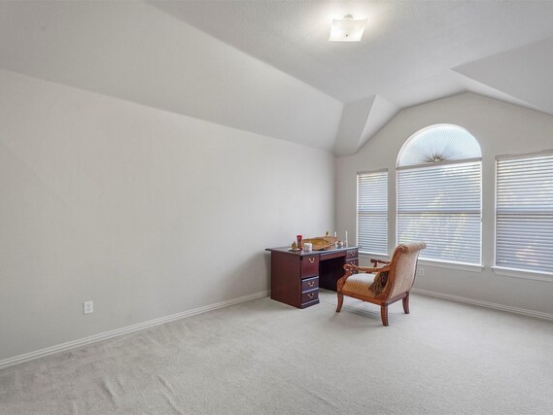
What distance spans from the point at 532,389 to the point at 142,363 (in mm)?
3003

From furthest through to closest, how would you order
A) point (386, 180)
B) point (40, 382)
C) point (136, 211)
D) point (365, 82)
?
point (386, 180) > point (365, 82) > point (136, 211) > point (40, 382)

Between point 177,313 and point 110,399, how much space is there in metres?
1.49

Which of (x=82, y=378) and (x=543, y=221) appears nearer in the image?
(x=82, y=378)

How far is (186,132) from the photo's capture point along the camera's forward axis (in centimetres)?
366

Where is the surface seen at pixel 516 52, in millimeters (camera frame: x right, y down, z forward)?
(2369, -1524, 2942)

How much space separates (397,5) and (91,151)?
2997mm

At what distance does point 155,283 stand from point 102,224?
34.1 inches

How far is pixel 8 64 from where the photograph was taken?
2477 mm

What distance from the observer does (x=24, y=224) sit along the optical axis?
8.48 feet

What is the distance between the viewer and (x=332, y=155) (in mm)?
5757

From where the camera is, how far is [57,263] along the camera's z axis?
275 centimetres

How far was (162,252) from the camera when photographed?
3.43 meters

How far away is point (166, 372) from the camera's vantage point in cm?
237

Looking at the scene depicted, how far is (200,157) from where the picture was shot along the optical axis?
12.4 ft

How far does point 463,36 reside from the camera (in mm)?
2740

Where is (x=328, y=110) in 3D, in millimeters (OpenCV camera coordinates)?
(796, -1500, 4627)

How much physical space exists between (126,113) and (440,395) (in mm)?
3730

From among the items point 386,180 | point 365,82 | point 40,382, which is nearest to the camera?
point 40,382

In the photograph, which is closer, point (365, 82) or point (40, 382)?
point (40, 382)

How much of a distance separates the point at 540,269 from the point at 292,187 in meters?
3.43

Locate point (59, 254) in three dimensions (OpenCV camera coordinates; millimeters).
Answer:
(-1981, 427, 2760)

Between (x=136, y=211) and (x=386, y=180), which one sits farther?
(x=386, y=180)
